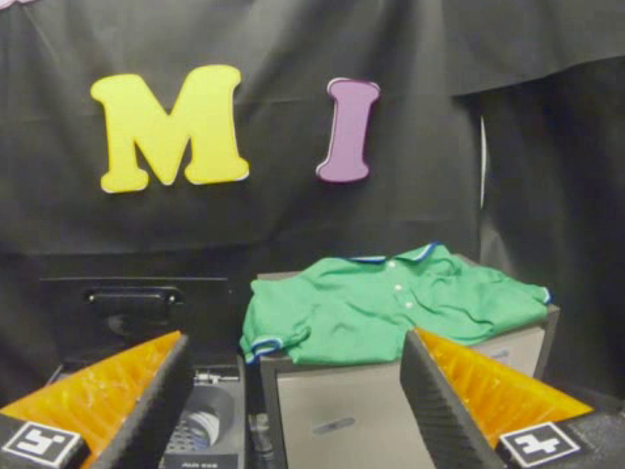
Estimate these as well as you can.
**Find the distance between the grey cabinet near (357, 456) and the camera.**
496 mm

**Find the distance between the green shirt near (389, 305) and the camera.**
544 mm

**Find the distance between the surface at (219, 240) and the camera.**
1025 mm

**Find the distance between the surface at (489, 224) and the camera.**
985 mm

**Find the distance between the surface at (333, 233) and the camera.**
1081 mm

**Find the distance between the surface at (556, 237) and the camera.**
758 mm

